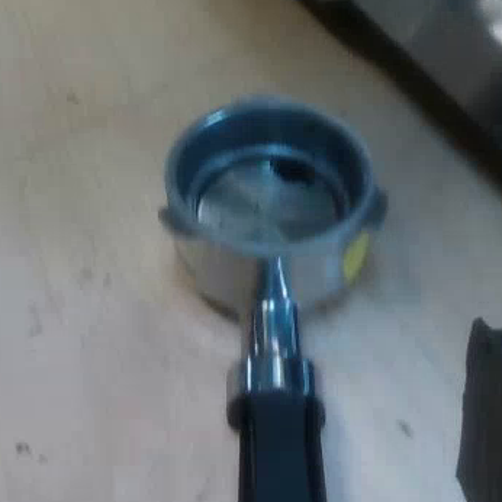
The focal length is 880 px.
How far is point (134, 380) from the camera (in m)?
0.25
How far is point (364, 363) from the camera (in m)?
0.26
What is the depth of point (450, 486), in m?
0.24
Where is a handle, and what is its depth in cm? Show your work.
Position in the image: (279, 424)
Edges: (240, 477), (323, 473)
Apparent size = sqrt((323 - 240)^2 + (477 - 473)^2) = 83 px
Actual size ≈ 2.0 cm
Distance from the camera = focal length * actual size / apparent size = 880 * 2.0 / 83 = 21.2 cm
